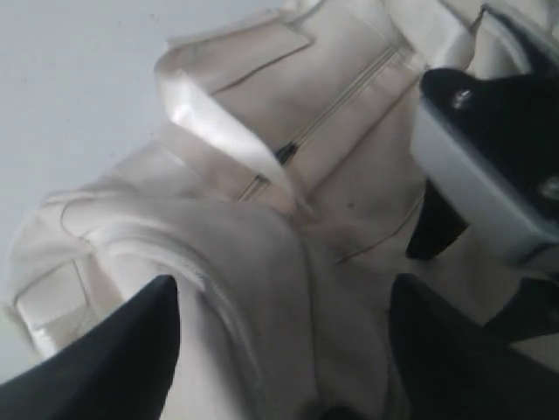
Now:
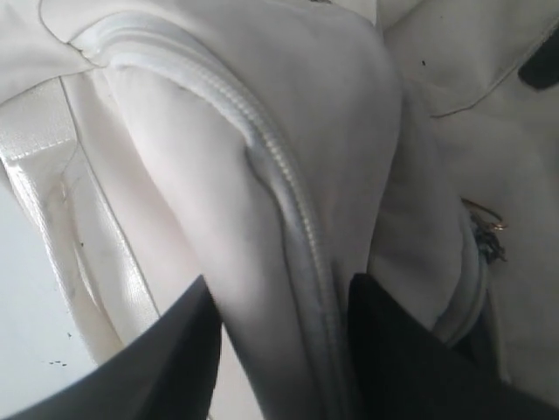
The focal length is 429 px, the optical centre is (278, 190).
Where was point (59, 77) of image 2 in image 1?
[73, 260]
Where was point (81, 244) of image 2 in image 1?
hidden
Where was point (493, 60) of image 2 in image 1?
[405, 192]
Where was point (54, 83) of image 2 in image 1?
[69, 265]
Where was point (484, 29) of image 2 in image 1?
[392, 170]
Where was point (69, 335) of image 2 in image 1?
out of view
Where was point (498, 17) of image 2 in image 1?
[400, 160]
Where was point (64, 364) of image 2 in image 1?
out of view
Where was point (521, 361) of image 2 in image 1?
out of view
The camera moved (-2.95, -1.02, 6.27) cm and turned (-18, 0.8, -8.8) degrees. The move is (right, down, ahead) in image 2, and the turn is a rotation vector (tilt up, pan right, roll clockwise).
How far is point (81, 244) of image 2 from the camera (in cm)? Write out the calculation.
Match in image 1: hidden, so can't triangulate
Depth by eye: about 22.8 cm
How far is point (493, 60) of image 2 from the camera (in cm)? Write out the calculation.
Match in image 1: (405, 192)
Lens distortion: small
With the camera's turn undone = (405, 192) rotated by (18, -0.8, 8.8) degrees = (412, 74)
Disparity in x = 412 - 493 = -81 px
Pixels from centre = 412 - 278 = 134 px
Depth = (focal length * move right - pixels from centre * move ahead) / disparity = (429 * (-2.95) - 134 * 6.27) / (-81) = (-1265.55 - 840.18) / (-81) = -2105.73 / (-81) = 26.0 cm
